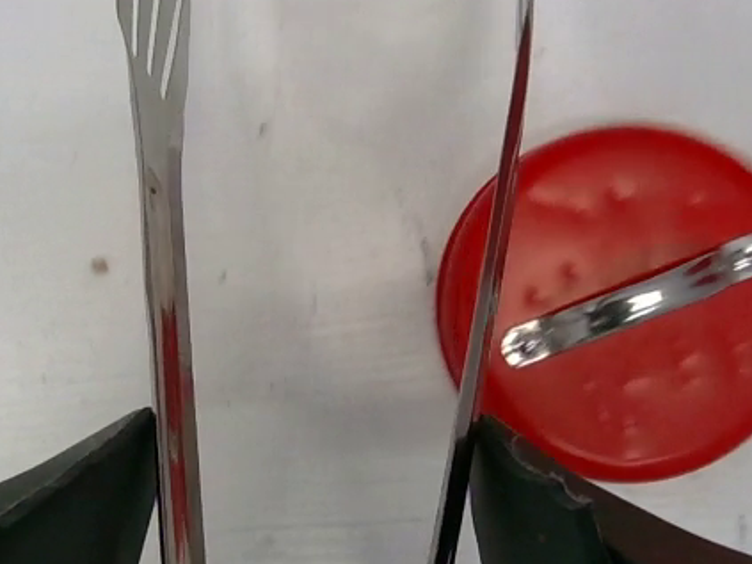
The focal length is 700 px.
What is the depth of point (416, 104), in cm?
22.7
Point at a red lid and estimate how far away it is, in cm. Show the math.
Location: (651, 401)
Endpoints: (628, 480), (682, 135)
Apparent span = √((682 − 628)² + (480 − 135)²) = 349 px
Real span ≈ 10.1 cm
Depth = focal length × real span / apparent span = 700 × 10.1 / 349 = 20.3 cm
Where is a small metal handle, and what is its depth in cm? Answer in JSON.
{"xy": [742, 258], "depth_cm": 19.3}
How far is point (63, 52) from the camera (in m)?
0.240
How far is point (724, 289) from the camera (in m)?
0.194
